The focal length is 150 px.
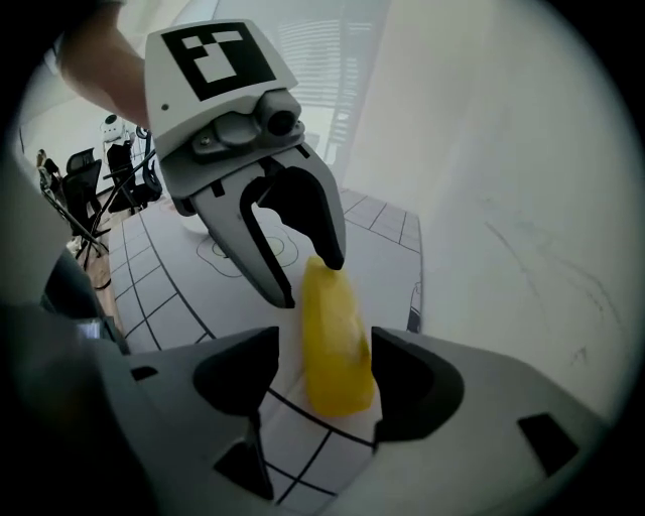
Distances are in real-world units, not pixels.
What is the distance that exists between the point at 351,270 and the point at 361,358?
137 millimetres

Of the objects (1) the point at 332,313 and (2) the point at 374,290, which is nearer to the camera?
(1) the point at 332,313

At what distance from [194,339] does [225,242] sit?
10.2cm

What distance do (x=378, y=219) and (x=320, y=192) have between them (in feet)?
0.86

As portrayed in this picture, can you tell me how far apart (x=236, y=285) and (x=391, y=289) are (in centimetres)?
19.4

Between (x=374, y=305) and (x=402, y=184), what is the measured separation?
0.41 meters

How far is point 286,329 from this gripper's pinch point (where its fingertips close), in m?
0.04

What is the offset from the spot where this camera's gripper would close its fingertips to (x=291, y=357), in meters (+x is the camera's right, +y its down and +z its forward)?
(-0.019, 0.036, 0.008)

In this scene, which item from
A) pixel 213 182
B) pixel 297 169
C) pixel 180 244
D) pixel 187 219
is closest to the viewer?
pixel 213 182

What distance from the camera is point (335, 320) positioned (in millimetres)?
92

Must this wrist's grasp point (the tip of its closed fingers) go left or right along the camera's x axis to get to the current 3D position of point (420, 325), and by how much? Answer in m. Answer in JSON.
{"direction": "right", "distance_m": 0.124}

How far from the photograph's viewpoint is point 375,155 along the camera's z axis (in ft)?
1.31

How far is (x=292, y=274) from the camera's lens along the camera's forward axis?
184 millimetres

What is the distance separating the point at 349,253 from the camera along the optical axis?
0.767 ft

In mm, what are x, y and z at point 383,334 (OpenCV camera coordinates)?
(29, 38, 65)

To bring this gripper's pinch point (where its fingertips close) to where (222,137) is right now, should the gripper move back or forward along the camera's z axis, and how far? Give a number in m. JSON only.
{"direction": "back", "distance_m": 0.031}

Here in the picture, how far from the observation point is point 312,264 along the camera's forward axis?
5.66 inches

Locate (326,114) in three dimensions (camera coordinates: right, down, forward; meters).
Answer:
(0.013, -0.470, 0.403)

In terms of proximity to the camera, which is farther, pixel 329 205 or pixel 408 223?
pixel 408 223

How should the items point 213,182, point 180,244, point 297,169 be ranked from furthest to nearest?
point 180,244 → point 297,169 → point 213,182

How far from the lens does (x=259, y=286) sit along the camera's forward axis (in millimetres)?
104

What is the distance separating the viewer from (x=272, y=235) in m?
0.24

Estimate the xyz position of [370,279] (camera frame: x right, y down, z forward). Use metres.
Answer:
(0.066, 0.035, 0.199)

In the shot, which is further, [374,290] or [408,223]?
[408,223]

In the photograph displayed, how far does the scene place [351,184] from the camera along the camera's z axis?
1.588ft

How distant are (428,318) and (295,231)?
229 millimetres

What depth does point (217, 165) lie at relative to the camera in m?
0.09
